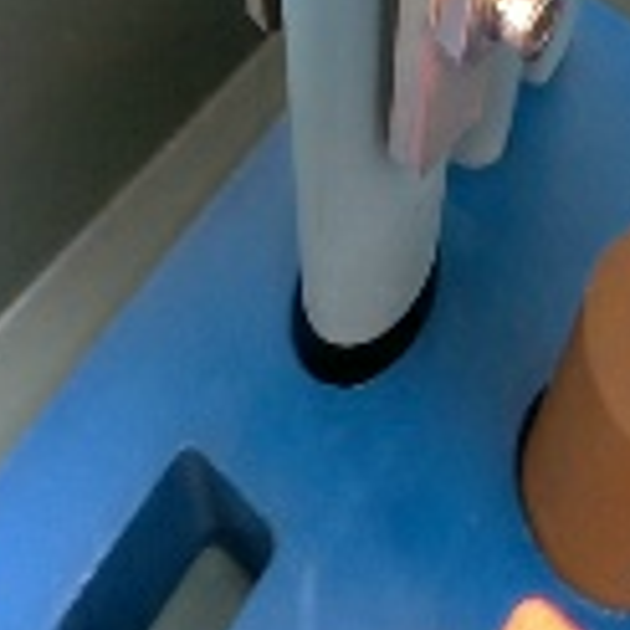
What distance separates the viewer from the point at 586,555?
0.537 feet

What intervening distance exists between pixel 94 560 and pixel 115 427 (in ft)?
0.08

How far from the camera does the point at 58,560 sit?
6.96 inches

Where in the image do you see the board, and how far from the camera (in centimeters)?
(248, 396), 19.2 centimeters

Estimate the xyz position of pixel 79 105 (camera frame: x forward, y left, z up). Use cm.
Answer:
(25.4, 7.6, 5.1)

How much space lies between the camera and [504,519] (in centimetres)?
18.0

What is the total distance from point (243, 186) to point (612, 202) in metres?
0.10

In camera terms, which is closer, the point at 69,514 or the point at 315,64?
the point at 315,64

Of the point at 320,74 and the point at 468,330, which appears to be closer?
the point at 320,74

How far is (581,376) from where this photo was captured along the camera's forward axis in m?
0.14

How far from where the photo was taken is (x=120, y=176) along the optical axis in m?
0.27

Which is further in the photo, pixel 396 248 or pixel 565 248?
pixel 565 248

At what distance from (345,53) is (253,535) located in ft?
0.33

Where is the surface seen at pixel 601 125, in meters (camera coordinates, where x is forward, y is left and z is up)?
(0.224, -0.082, 0.041)

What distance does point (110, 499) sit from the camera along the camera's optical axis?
18.2 cm

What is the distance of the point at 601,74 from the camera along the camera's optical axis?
9.11 inches

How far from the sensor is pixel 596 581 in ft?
0.55

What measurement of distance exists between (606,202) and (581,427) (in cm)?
8.3
